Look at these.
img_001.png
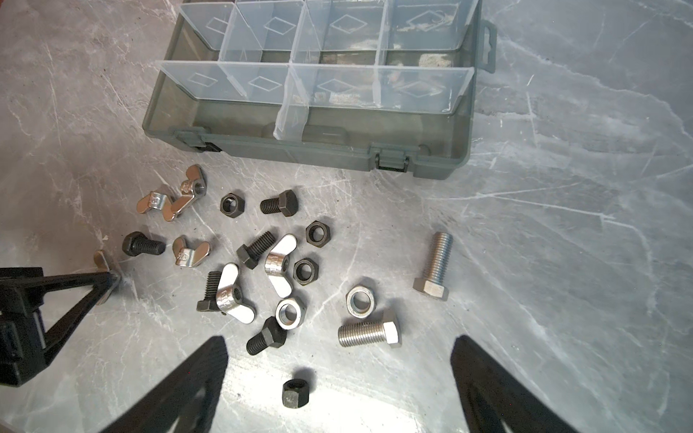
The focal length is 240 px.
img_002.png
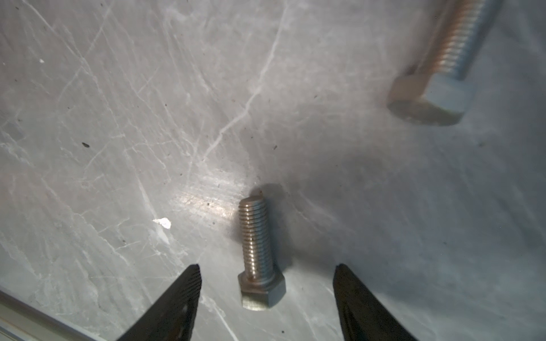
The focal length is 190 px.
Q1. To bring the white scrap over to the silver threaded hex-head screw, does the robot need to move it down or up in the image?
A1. down

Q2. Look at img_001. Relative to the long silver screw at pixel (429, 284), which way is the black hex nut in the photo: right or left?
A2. left

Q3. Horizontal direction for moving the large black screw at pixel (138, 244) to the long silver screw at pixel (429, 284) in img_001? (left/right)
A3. right

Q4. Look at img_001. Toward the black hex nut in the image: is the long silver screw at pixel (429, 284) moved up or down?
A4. up

